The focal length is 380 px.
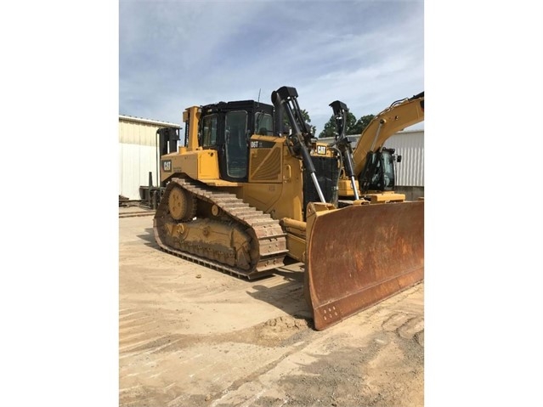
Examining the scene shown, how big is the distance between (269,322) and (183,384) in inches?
53.2

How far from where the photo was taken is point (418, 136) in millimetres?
18109

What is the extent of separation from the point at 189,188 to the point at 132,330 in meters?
3.55

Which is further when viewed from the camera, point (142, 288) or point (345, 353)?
point (142, 288)

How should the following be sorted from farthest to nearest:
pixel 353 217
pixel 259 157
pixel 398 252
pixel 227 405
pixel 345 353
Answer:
pixel 259 157 → pixel 398 252 → pixel 353 217 → pixel 345 353 → pixel 227 405

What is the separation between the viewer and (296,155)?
5969 millimetres

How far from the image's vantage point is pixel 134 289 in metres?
5.23

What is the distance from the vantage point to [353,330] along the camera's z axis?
3891 mm

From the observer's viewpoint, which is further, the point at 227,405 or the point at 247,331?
the point at 247,331

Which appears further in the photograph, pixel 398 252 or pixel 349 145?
pixel 349 145

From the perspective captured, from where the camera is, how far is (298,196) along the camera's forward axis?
611 cm

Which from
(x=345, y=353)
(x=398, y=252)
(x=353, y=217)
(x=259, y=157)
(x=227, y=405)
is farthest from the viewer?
(x=259, y=157)

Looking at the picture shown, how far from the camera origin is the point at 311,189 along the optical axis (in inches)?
242

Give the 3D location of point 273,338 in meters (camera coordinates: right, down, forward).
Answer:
(0.02, 1.31, 3.68)

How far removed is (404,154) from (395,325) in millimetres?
15824

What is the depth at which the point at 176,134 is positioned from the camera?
909 centimetres

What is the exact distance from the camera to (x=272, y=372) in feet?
9.93

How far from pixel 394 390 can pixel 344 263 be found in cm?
197

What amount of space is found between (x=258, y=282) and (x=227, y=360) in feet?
7.70

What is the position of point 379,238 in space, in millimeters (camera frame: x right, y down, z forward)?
(1511, 488, 5316)

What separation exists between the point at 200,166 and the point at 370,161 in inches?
189

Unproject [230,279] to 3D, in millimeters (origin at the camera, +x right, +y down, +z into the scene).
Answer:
(-614, 1151, 5715)

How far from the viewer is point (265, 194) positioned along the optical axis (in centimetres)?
659
